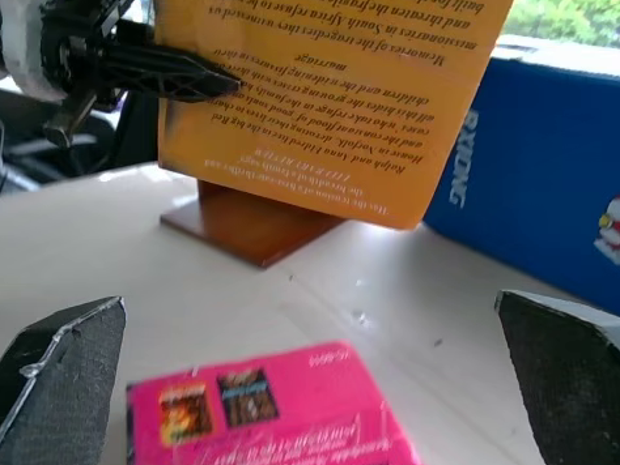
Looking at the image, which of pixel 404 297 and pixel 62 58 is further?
pixel 404 297

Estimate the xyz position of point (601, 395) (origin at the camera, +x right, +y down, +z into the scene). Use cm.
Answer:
(4.0, 2.3, 7.4)

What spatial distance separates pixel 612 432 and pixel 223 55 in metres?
0.24

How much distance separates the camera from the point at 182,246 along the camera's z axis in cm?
49.1

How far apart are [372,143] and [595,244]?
219mm

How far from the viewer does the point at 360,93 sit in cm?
26.6

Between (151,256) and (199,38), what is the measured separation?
25.9 cm

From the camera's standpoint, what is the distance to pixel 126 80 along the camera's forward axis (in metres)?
0.27

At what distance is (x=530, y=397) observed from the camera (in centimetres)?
9.2

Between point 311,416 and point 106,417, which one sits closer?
point 106,417

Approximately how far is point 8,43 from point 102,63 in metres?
0.04

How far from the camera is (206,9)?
0.839 feet

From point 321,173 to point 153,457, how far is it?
0.573 ft

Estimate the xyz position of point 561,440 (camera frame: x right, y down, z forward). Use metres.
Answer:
(0.039, 0.032, 0.082)

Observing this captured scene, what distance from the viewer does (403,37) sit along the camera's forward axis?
0.25 metres

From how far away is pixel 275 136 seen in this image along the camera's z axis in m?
0.29

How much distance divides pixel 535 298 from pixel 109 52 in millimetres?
237

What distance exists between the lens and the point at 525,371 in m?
0.09

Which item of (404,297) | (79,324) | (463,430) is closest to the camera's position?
(79,324)

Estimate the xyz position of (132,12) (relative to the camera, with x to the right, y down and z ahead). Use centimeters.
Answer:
(-9.9, -12.3, 28.3)

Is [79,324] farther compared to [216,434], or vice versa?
[216,434]

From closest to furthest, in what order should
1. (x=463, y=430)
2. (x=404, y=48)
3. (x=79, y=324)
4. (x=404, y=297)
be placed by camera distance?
1. (x=79, y=324)
2. (x=404, y=48)
3. (x=463, y=430)
4. (x=404, y=297)

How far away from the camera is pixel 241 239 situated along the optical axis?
49.3 cm
